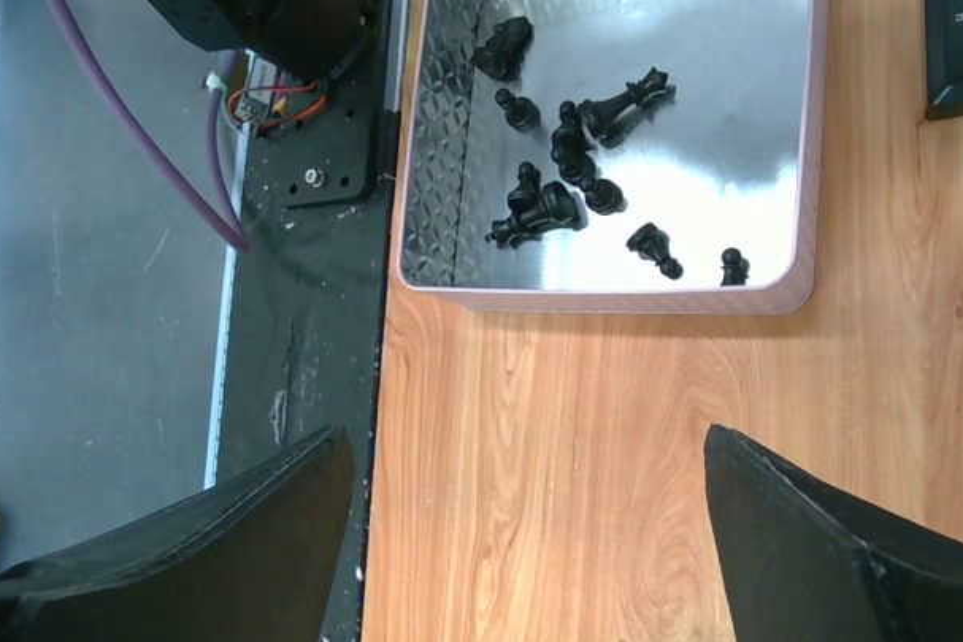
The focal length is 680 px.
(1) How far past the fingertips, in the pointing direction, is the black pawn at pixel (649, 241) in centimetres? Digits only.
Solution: 14.5
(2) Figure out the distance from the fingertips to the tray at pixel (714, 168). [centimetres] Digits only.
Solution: 19.6
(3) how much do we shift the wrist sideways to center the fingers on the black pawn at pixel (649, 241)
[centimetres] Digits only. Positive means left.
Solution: -5.7
